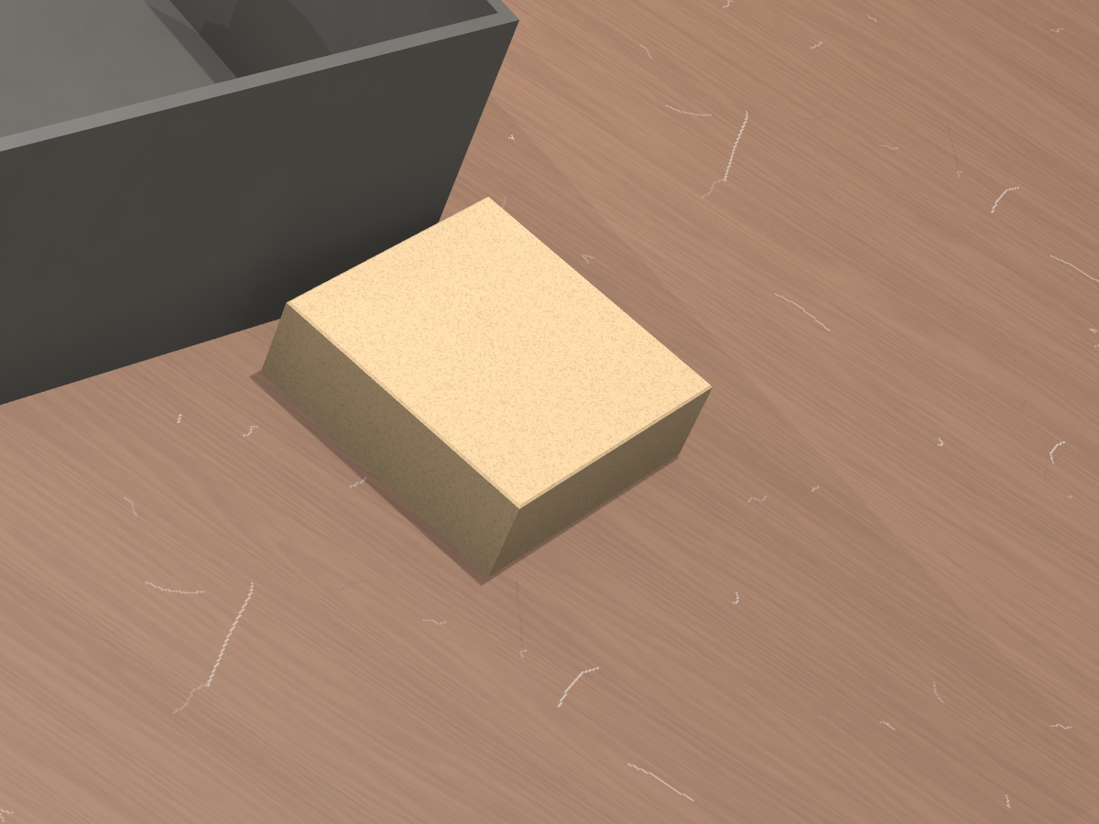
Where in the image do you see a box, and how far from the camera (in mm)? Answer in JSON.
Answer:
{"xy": [484, 383], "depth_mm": 1125}

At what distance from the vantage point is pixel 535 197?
1.258m

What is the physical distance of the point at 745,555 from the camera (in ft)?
3.802

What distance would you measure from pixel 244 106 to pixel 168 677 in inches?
7.07

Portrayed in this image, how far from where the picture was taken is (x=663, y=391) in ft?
3.774

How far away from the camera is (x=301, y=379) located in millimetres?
1133

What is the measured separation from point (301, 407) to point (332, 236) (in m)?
0.060

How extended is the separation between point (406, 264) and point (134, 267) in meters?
0.107

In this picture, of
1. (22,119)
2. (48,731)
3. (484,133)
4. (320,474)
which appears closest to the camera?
(48,731)

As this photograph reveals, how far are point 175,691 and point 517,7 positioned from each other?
401mm

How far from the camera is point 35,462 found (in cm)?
108.4

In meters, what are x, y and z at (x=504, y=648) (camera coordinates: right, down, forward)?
(-0.015, 0.076, 1.092)

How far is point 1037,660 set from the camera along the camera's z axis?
3.833 feet

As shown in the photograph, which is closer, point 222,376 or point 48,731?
point 48,731

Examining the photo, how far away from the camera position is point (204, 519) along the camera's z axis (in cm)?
109.0

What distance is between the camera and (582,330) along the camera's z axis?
115.9 centimetres

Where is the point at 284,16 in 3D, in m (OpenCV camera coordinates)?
(-0.095, -0.142, 1.215)

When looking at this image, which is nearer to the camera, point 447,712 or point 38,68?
point 447,712
